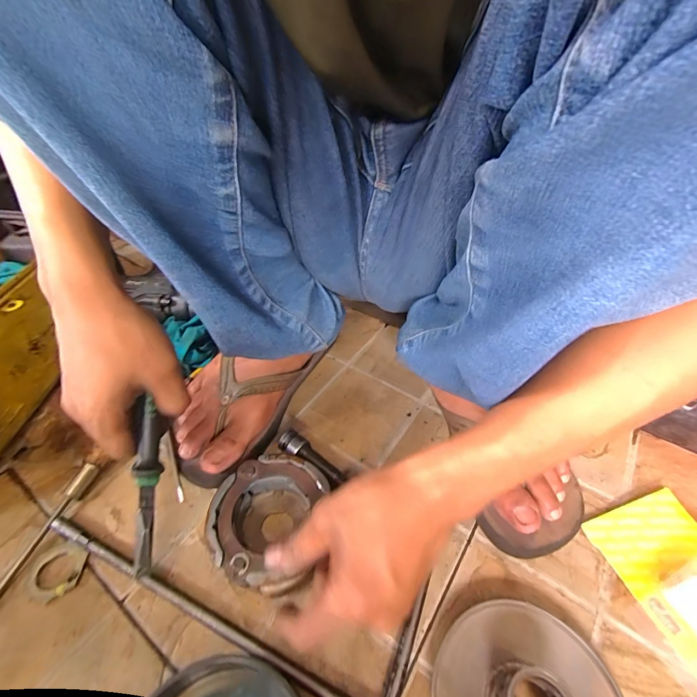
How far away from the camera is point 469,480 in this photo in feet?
0.754

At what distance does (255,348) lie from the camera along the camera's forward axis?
0.306 m

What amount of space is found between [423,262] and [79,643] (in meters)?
0.377

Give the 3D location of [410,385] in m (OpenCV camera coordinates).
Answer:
(0.073, 0.043, 0.434)

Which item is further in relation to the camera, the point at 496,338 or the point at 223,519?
the point at 223,519

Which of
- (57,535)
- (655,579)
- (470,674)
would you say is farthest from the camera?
(57,535)

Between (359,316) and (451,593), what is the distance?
1.095 feet

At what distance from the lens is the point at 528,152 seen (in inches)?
4.42

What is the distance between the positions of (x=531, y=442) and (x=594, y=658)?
16.4 cm

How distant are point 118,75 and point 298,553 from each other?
0.272 metres

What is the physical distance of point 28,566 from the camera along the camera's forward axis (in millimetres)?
301

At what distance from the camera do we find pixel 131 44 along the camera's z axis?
0.138 metres

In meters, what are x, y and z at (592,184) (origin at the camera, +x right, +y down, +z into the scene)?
(0.073, -0.049, 0.111)

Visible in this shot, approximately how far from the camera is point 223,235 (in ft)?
0.827

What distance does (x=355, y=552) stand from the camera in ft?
0.721

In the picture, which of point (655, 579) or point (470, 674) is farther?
point (655, 579)

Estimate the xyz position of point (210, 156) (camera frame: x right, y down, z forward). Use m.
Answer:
(-0.070, -0.097, 0.186)

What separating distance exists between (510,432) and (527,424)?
0.035 ft

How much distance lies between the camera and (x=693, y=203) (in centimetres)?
9.2

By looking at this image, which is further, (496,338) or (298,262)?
(298,262)

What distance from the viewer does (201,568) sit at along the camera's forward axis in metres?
0.300

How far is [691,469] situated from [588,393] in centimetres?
25.0

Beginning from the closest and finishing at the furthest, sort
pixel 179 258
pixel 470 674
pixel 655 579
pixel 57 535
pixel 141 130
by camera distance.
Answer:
pixel 141 130, pixel 179 258, pixel 470 674, pixel 655 579, pixel 57 535
